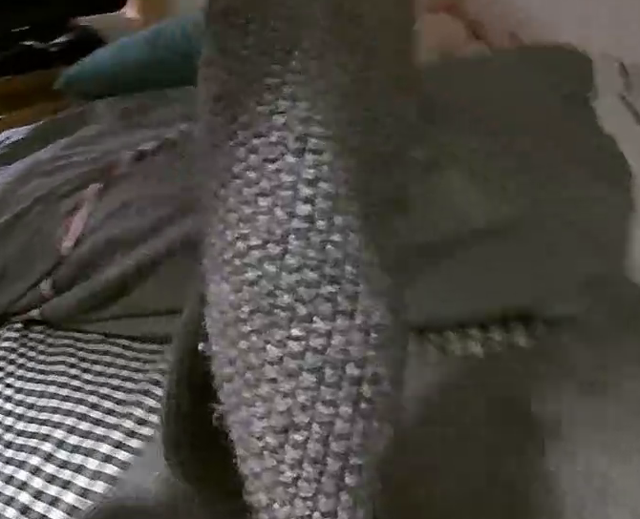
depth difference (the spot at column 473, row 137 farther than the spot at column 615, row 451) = 22.5 centimeters
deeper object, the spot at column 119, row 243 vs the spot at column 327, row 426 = the spot at column 119, row 243
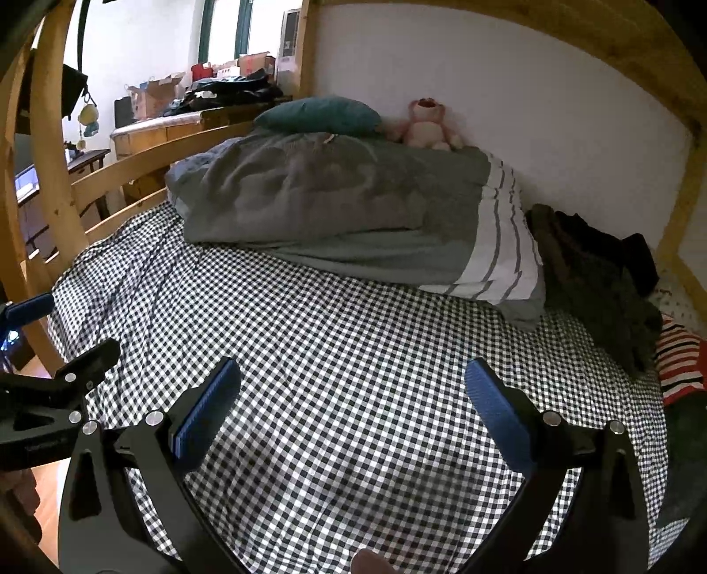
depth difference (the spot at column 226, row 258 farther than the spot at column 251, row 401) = 23.0 centimeters
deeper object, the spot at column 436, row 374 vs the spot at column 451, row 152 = the spot at column 451, row 152
